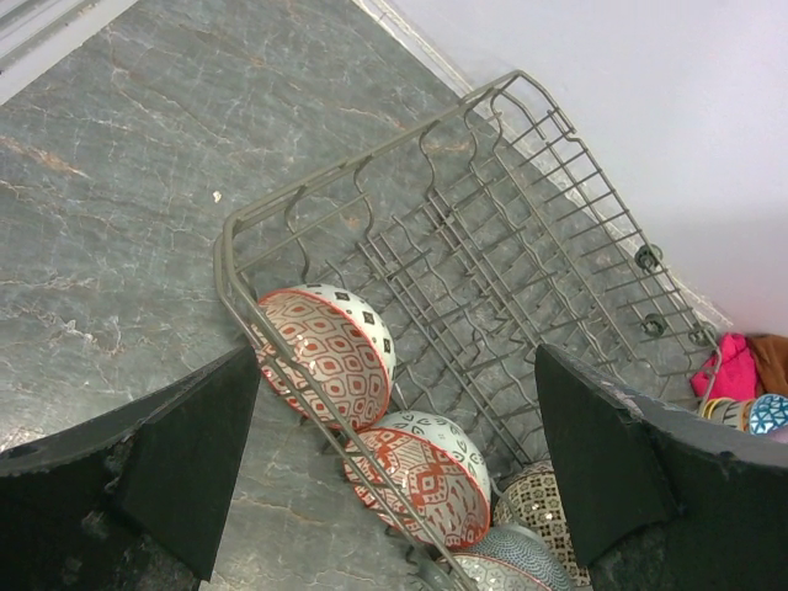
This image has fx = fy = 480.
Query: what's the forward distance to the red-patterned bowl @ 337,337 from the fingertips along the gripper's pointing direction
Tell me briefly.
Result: 110 mm or so.
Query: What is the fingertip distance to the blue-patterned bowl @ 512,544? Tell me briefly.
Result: Something like 262 mm.
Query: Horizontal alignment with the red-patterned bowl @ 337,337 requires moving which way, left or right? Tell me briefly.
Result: From what I can see, left.
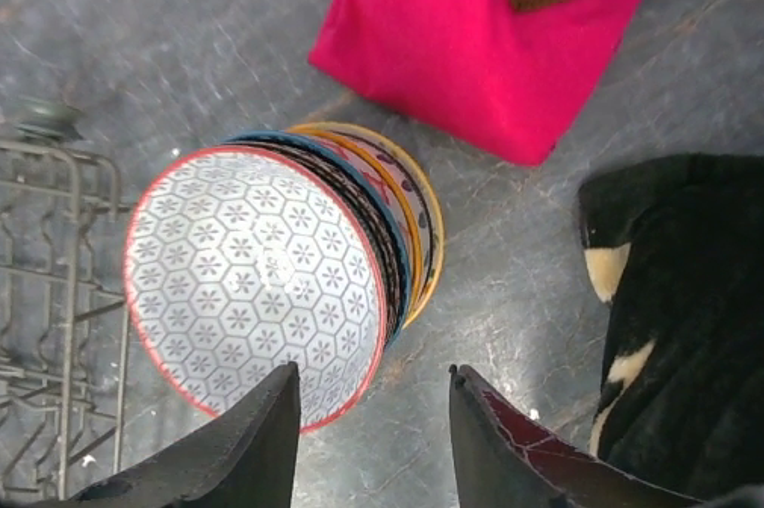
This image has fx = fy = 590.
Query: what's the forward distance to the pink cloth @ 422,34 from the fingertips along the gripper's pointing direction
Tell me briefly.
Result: 247 mm or so.
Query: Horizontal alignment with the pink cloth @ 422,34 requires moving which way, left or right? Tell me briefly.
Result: From what I can see, right.
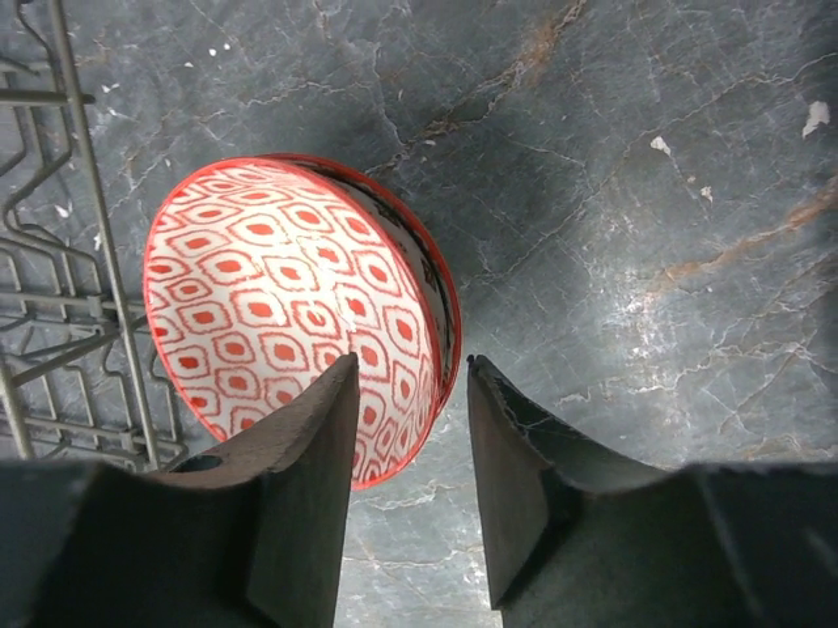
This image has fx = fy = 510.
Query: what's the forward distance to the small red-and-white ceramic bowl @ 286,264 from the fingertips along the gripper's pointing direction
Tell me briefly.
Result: 62 mm or so.
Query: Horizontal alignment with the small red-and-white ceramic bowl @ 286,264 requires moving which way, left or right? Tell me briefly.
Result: From what I can see, left.
